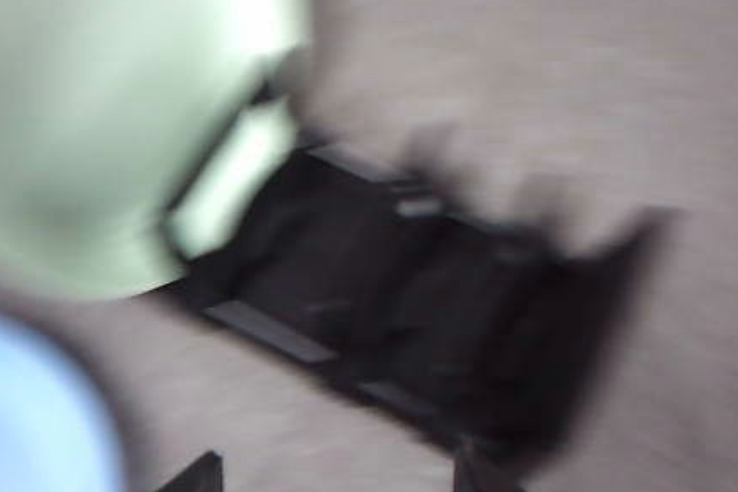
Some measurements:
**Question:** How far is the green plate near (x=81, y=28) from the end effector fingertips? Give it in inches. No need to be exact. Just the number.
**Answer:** 11

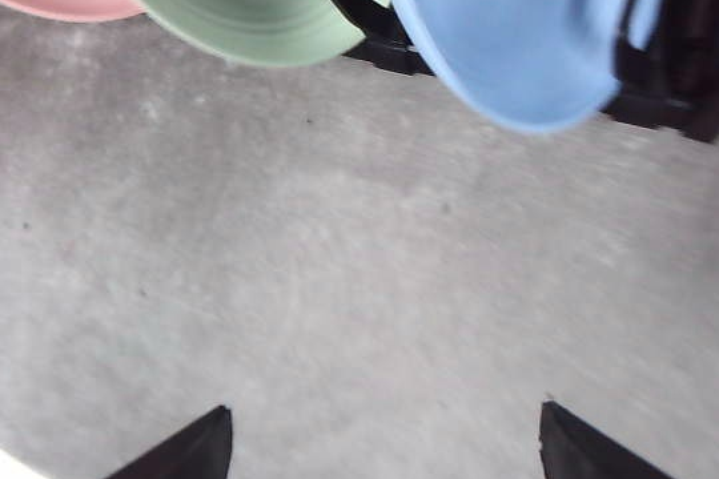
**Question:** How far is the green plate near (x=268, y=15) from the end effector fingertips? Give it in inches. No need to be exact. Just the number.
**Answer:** 10

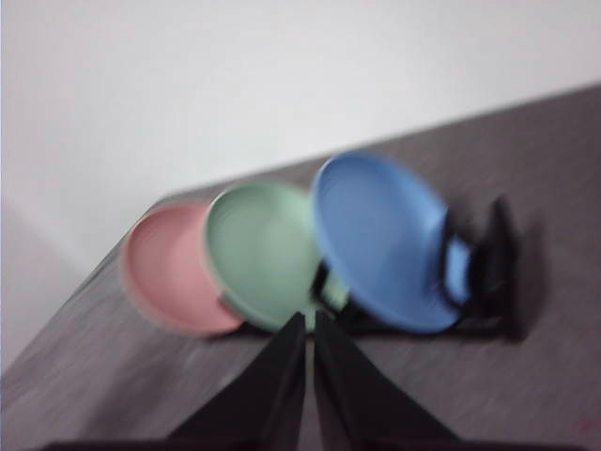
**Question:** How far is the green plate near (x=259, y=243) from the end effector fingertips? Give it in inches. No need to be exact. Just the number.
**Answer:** 15

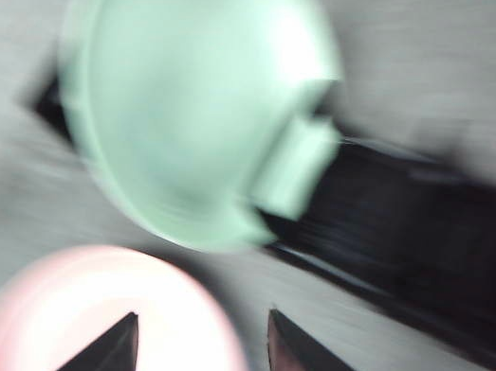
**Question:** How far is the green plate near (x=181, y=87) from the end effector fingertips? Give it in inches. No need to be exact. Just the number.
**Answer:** 8

